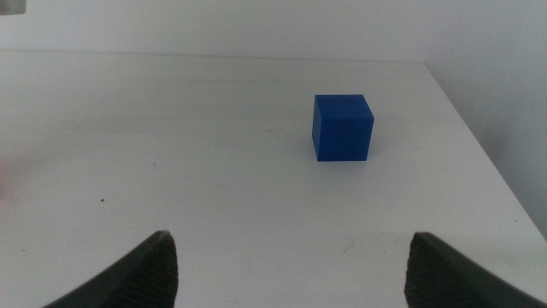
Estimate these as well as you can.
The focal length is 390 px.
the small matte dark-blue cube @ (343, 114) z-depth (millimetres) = 376
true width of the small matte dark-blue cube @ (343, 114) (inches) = 2
